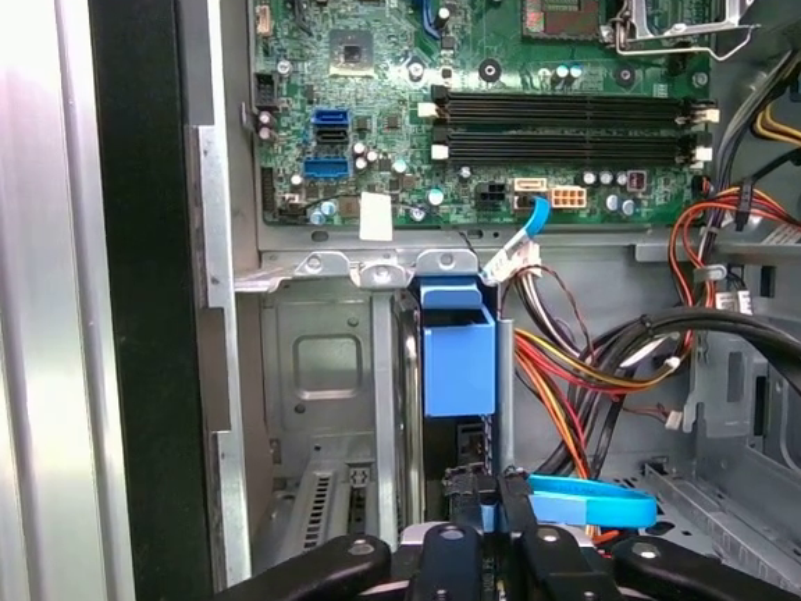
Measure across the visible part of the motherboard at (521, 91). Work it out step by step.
True span ≈ 24.5 cm
Edges: (253, 91), (708, 91)
Span in pixels = 708 - 253 = 455 px
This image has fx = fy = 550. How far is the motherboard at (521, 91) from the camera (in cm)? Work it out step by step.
Distance from the camera = focal length × true span / span in pixels = 550 × 24.5 / 455 = 29.6 cm
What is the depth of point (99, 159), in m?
0.126
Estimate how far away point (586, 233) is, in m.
0.313
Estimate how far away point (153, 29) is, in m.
0.124
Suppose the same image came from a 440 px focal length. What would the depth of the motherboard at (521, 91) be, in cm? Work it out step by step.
Distance from the camera = focal length × true span / span in pixels = 440 × 24.5 / 455 = 23.7 cm
